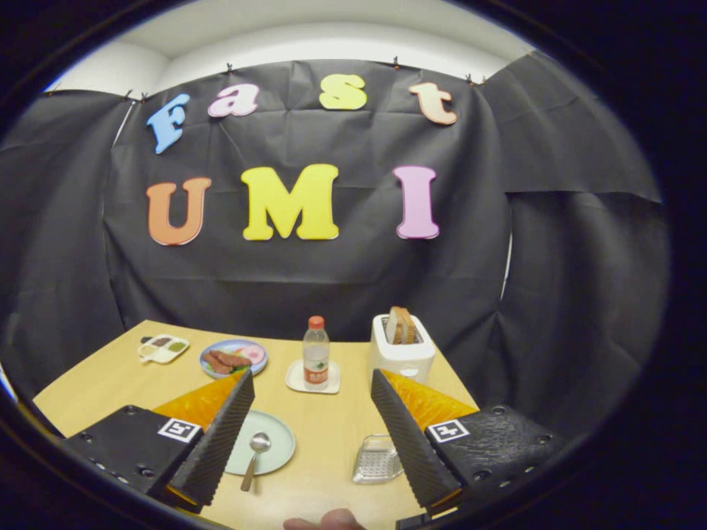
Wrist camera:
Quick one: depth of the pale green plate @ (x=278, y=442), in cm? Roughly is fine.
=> 30
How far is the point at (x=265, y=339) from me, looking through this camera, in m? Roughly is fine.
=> 0.75
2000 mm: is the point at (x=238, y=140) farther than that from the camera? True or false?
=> False
